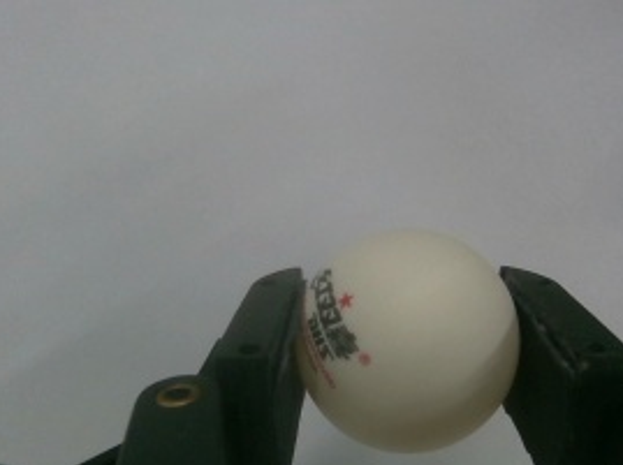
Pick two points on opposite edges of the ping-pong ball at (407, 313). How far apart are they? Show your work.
Physical span ≈ 3.3 cm
Edge pixels: (407, 232), (407, 449)
Span in pixels = 449 - 232 = 217 px
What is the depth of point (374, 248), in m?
0.075
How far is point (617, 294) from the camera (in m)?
0.214
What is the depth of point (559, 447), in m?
0.066
